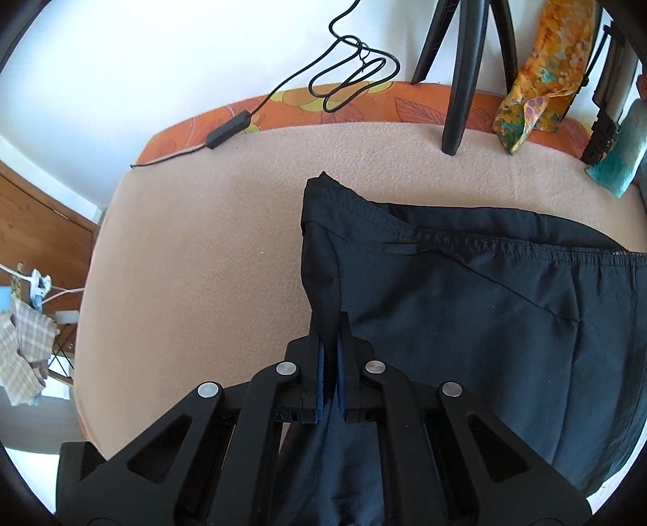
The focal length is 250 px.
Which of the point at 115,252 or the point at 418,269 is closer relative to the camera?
the point at 418,269

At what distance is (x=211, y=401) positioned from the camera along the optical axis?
0.059m

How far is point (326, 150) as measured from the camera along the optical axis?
21.3 centimetres

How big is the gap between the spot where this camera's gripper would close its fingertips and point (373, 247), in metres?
0.057

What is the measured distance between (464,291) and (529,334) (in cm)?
5.5

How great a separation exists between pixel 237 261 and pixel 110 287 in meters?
0.248

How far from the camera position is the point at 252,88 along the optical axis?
0.915 ft

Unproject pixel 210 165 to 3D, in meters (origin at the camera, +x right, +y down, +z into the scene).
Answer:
(-0.134, -0.107, 0.260)

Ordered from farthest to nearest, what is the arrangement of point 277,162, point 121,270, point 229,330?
point 121,270
point 277,162
point 229,330

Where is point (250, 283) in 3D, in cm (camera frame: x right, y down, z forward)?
(-5.8, 2.1, 18.9)

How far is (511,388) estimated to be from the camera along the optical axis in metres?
0.103

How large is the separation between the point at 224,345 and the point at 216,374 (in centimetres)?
2.6

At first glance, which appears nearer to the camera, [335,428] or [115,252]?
[335,428]

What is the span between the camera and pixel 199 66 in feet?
0.775

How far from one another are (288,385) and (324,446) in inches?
3.38

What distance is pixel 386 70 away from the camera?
21.8 centimetres

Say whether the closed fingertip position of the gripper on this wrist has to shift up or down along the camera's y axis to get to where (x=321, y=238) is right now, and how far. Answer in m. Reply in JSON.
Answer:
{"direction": "up", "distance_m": 0.047}

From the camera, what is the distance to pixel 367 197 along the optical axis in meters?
0.184

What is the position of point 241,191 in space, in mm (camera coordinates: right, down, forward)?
(-80, -62, 226)

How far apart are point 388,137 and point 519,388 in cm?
21.7

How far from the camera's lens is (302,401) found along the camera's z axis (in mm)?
67

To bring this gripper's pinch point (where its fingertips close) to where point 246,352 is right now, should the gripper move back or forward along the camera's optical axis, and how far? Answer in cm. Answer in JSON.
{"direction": "forward", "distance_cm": 4.1}

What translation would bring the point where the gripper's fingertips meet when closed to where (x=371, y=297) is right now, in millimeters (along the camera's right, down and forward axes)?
(26, -13, 16)

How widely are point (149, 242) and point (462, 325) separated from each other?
1.066 ft

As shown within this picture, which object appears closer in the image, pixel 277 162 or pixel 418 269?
pixel 418 269

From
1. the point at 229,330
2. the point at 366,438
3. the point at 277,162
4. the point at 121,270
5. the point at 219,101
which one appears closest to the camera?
the point at 366,438

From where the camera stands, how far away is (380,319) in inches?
5.52
